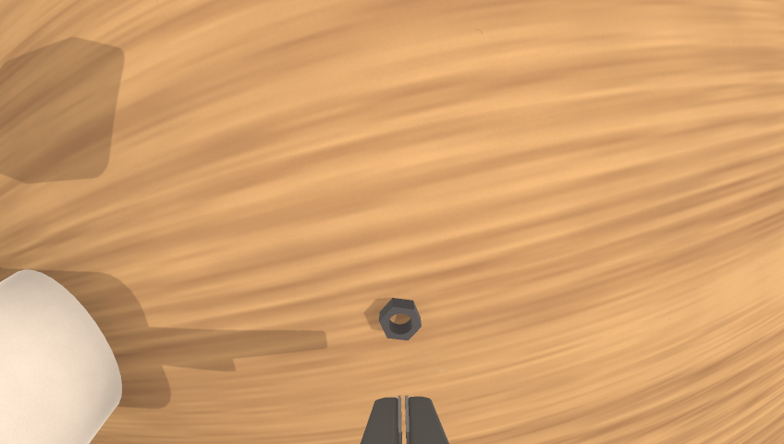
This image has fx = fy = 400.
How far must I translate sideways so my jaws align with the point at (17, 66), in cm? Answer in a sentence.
Relative to the jaws, the side-to-side position of the point at (17, 66) is 16.5 centimetres to the left.
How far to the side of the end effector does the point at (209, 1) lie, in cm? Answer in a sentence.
The lateral offset of the point at (209, 1) from the gripper fingertips is 6.3 centimetres to the left.
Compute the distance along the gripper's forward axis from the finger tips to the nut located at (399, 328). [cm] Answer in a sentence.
The along-axis distance from the fingertips to the nut located at (399, 328) works out to 3.6 centimetres.
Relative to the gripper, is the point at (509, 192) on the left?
No.
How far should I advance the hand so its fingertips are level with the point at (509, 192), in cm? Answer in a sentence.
In the pointing direction, the distance still to close between the jaws and the point at (509, 192) is 3.9 centimetres.
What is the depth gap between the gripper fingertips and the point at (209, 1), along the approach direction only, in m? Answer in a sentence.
Along the tool axis, the point at (209, 1) sits beyond the tool tip by 0.038 metres.
